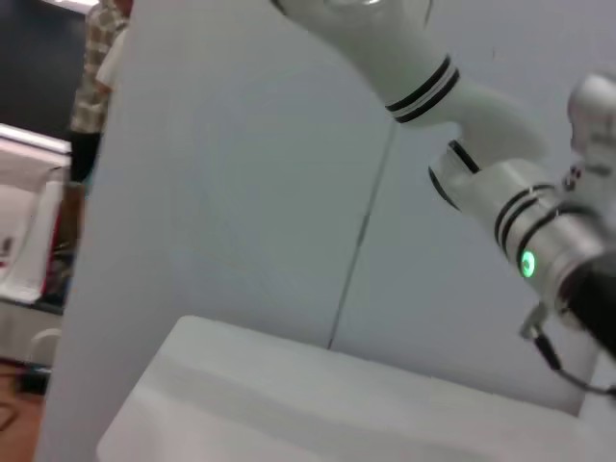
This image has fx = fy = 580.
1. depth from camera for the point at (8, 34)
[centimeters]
roughly 433.1cm
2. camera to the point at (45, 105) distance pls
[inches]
roughly 174.8in
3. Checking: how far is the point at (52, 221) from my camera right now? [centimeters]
roughly 194.2cm
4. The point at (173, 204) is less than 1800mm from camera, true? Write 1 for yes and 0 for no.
1
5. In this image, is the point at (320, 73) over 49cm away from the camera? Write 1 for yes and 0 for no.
1
